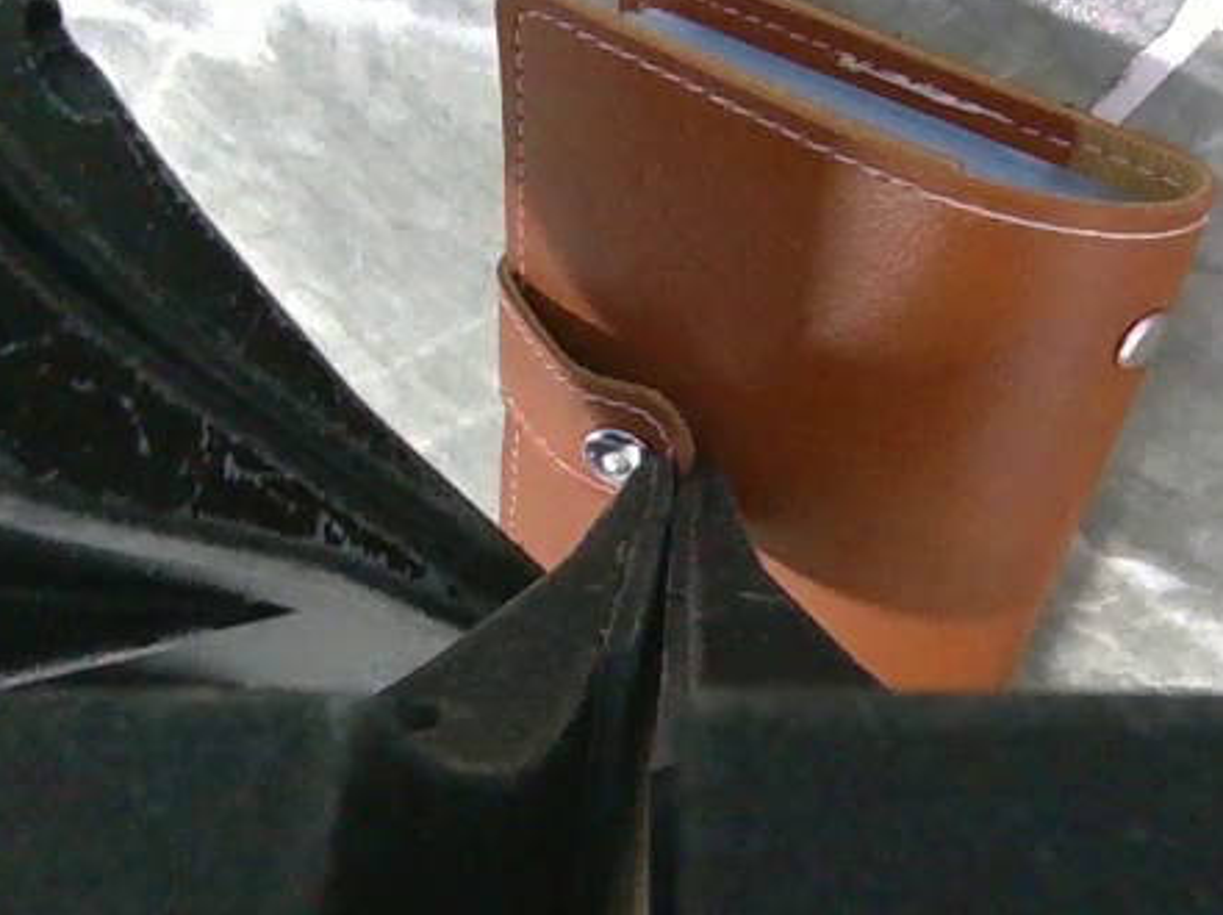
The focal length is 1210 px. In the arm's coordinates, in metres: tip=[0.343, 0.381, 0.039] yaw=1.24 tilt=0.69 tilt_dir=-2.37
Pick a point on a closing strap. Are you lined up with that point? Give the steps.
Closing strap: at (558, 403)
Spot straight below the gripper: (787, 392)
Gap right in the image ≈ -0.017 m
Gap up in the image ≈ 0.007 m
Image right, in the arm's axes = (cos(yaw), sin(yaw)) = (cos(1.24), sin(1.24)) = (0.325, 0.946)
Image up, in the arm's axes = (-sin(yaw), cos(yaw)) = (-0.946, 0.325)
Move = gap right × image right + gap up × image up = -0.017 × (0.325, 0.946) + 0.007 × (-0.946, 0.325) = (-0.012, -0.014) m
Target = tip + move = (0.343, 0.381) + (-0.012, -0.014) = (0.331, 0.367) m
Distance to move = √((-0.012)² + (-0.014)²) = 0.018 m
Lined up (within 0.02 m)? 0.018 < 0.02, so yes
